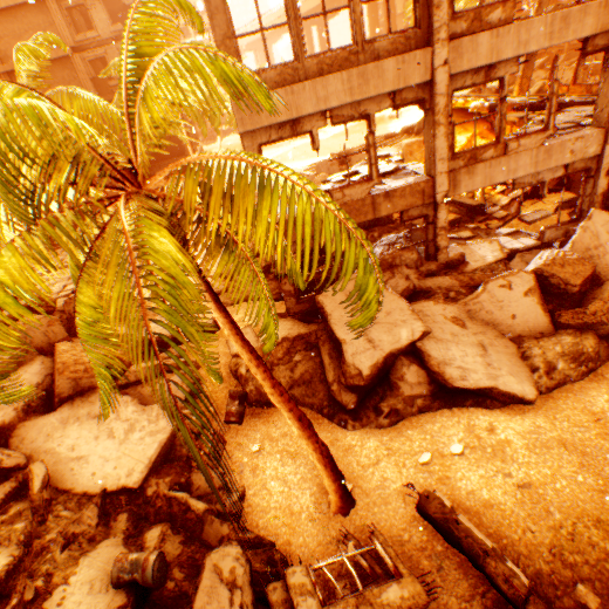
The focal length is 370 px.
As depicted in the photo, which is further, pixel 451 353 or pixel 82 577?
pixel 451 353

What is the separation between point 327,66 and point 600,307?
861 cm

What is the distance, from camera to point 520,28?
9.24 meters

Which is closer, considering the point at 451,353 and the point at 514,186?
the point at 451,353

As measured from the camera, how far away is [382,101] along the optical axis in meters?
9.39

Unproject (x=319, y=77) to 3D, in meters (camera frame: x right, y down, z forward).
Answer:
(0.31, -5.29, 8.85)

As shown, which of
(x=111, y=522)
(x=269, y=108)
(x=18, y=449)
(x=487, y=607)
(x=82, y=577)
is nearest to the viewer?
(x=269, y=108)

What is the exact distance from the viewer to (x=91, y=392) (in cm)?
1038

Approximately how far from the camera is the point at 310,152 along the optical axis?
5536 centimetres

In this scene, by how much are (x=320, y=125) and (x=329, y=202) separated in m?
6.31

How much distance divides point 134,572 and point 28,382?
665 cm

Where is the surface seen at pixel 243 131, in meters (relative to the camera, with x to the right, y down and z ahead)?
(-1.49, -4.11, 8.89)

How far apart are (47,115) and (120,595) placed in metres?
7.51

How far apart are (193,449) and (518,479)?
265 inches

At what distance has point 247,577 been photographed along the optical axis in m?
6.17

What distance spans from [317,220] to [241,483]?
24.2ft

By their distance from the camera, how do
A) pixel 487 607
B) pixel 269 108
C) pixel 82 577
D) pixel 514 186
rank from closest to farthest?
pixel 269 108
pixel 487 607
pixel 82 577
pixel 514 186

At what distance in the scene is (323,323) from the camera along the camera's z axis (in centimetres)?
1074

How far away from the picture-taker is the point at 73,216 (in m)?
4.12

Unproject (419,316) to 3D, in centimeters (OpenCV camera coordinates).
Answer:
(301, 33, 1012)

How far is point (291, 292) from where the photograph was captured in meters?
11.4

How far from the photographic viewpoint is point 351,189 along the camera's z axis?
1025 cm
